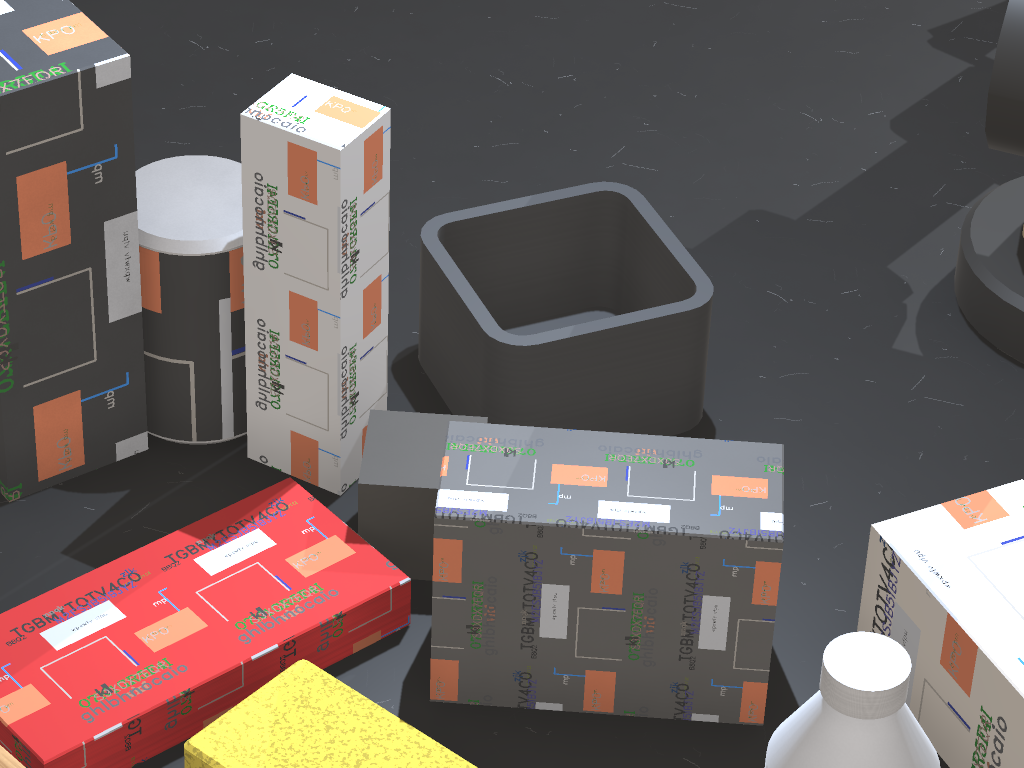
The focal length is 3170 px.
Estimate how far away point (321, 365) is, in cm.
134.5
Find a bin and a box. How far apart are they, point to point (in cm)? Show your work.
Bin: pixel (558, 286), depth ≈ 148.0 cm
Box: pixel (606, 572), depth ≈ 123.2 cm
Offset in the image plane ≈ 12.0 cm
Depth offset = 148.0 - 123.2 = 24.8 cm
Distance = √(offset in the image plane² + depth offset²) = √(12.0² + 24.8²) = 27.6 cm
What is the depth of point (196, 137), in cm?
160.6
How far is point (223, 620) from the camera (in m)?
1.28
